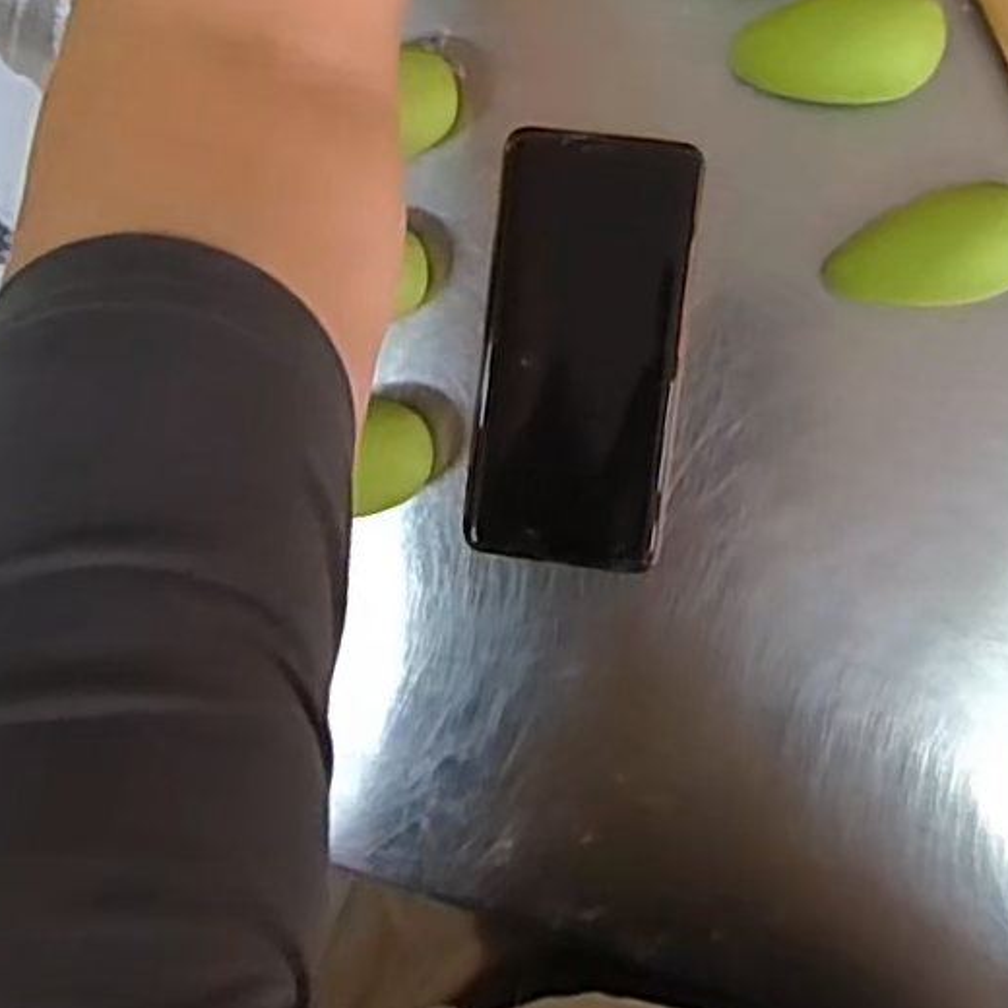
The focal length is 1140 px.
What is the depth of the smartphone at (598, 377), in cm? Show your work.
Edges: (606, 134), (558, 564)
True size parallel to the image plane ~ 16.1 cm
Apparent size = sqrt((606 - 558)**2 + (564 - 134)**2) = 433 px
Distance from the camera = focal length * true size / apparent size = 1140 * 16.1 / 433 = 42.4 cm
